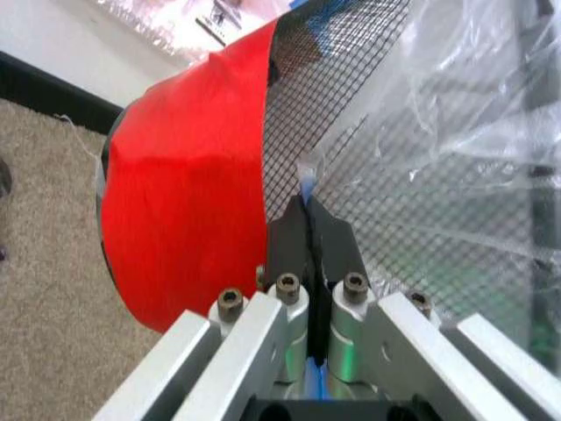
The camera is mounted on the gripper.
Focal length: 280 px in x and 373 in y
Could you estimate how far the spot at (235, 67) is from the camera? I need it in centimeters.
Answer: approx. 15.6 centimeters
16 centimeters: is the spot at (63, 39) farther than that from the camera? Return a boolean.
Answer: true
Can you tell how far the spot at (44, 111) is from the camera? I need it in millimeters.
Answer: approx. 380 millimeters
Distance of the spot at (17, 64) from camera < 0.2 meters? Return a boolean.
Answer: false
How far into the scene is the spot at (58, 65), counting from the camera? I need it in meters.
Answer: approx. 0.356 meters
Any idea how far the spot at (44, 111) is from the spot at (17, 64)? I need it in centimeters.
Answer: approx. 5.5 centimeters
